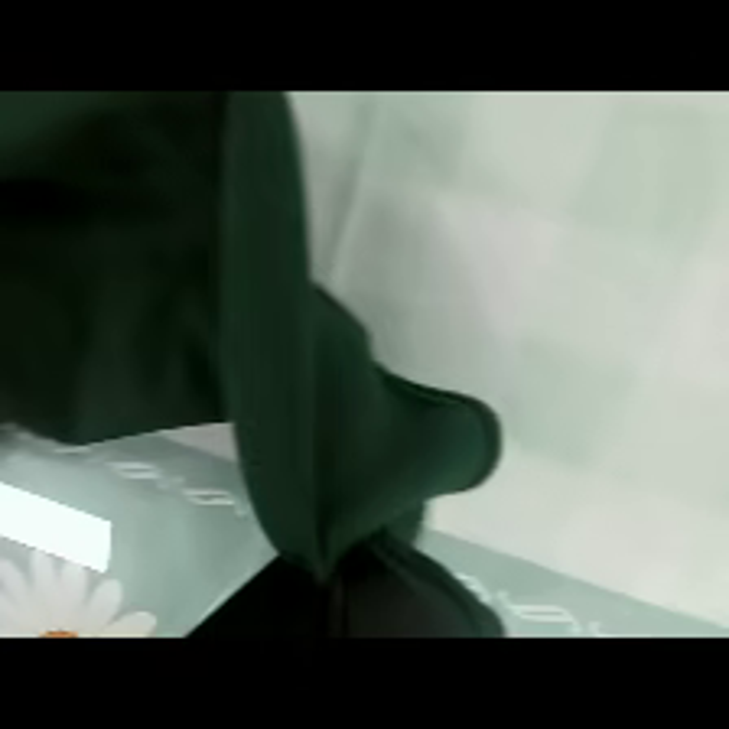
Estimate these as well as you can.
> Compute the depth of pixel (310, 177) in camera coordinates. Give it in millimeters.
259mm.
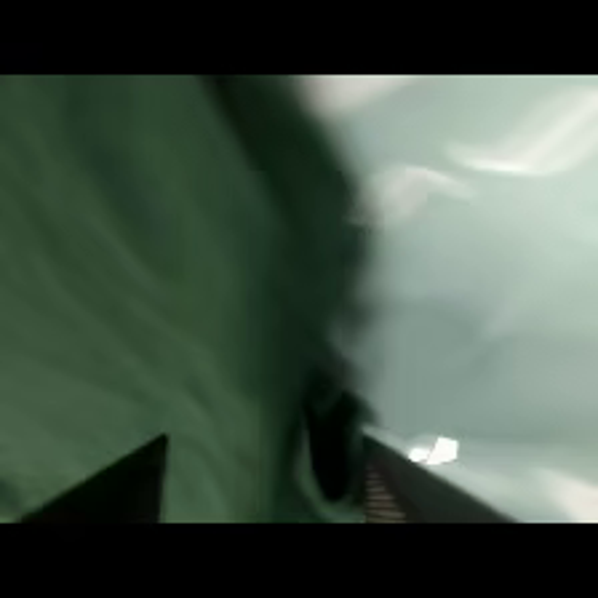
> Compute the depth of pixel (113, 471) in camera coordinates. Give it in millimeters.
159mm.
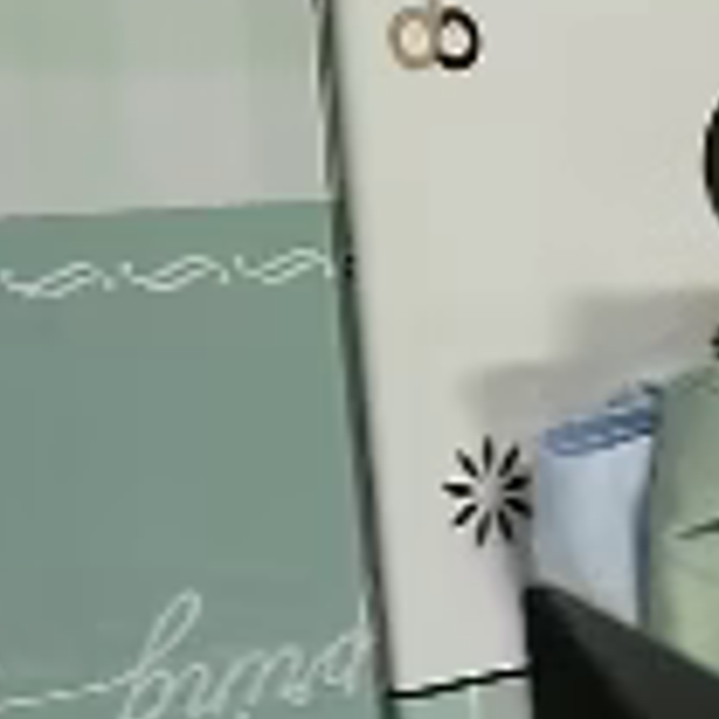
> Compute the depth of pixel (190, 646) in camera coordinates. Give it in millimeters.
479mm.
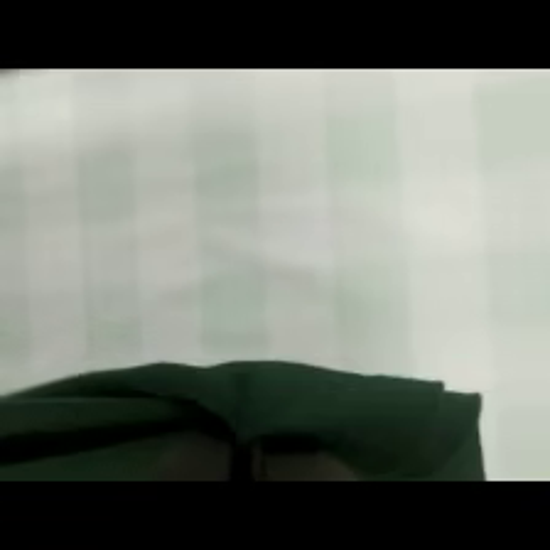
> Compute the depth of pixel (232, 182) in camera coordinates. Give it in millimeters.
318mm.
